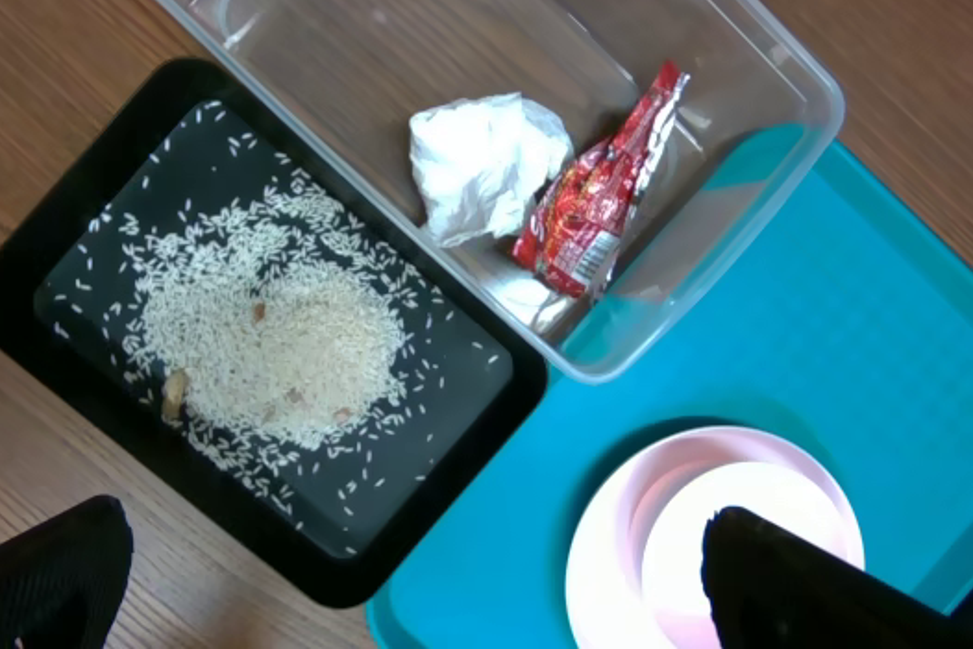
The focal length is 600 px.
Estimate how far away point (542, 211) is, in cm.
33.0
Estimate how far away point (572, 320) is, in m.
0.360
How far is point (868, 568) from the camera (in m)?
0.384
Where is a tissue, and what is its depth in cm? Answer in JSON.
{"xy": [474, 159], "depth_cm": 31.2}
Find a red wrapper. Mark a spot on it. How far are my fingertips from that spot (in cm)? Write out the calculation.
Where the fingertips would meet: pixel (415, 530), depth ≈ 9.5 cm
Red wrapper: pixel (603, 189), depth ≈ 31.6 cm
Forward = object depth - fingertip depth = 31.6 - 9.5 = 22.1 cm
Right of the fingertips ≈ 9.7 cm
Down from the fingertips ≈ -10.1 cm
Straight-line distance = sqrt(forward^2 + right^2 + down^2) = sqrt(22.1^2 + 9.7^2 + (-10.1)^2) = 26.2 cm
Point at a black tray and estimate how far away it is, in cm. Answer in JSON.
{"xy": [32, 289], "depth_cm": 34.4}
